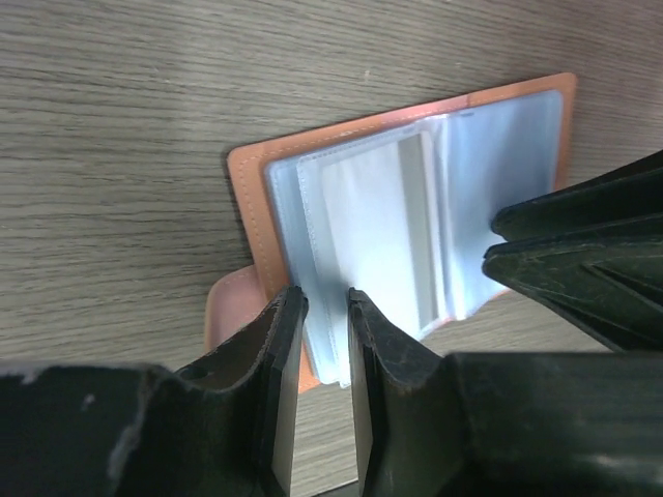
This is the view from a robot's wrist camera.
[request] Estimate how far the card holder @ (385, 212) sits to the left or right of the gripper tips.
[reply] Right 2.5 centimeters
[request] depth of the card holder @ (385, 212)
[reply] 16.1 centimeters
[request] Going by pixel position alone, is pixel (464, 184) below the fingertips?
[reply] No
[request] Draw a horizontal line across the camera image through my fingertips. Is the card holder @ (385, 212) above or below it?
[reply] Above
